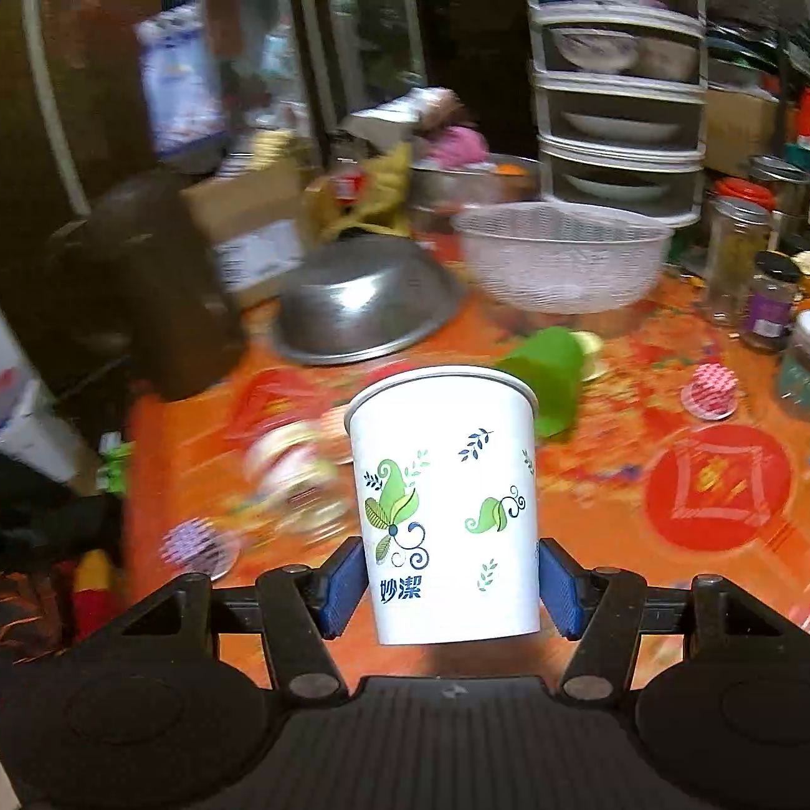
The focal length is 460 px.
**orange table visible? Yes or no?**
yes

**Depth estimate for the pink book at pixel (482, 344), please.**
I don't see any pink book in this image.

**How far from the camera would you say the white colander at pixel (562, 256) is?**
37.9 cm

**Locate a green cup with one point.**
(547, 374)

